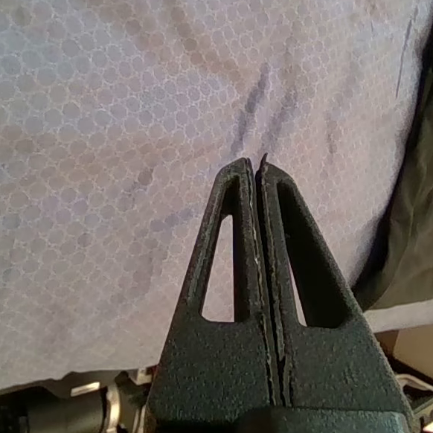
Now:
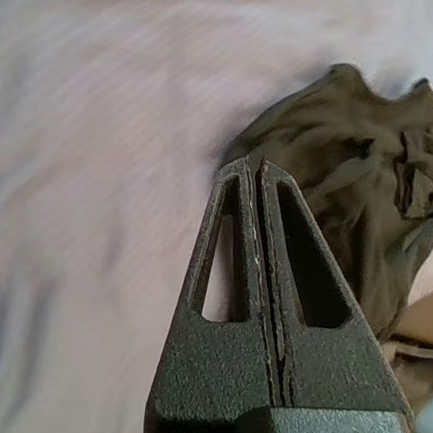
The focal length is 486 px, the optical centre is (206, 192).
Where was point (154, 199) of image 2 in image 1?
[383, 59]
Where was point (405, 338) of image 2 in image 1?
[421, 372]
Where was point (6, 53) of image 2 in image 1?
out of view
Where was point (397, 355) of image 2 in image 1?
[411, 386]
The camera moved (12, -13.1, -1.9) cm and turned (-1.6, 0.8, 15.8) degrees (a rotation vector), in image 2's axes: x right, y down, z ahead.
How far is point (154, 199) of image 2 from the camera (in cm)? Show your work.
Same point in image 1: (383, 59)
Lens distortion: small
Without the rotation = (383, 59) rotated by (1.6, -0.8, -15.8) degrees = (332, 2)
Parallax in y = 2 - 199 = -197 px
Pixels from centre = 2 - 192 = -190 px
Depth = (focal length × move down - pixels from centre × move ahead) / parallax = (486 × (-13.1) - (-190) × (-1.9)) / (-197) = (-6366.6 - 361) / (-197) = -6727.6 / (-197) = 34.2 cm
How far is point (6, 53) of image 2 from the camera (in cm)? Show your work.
Same point in image 1: out of view, so can't triangulate
Depth ≈ 26.2 cm
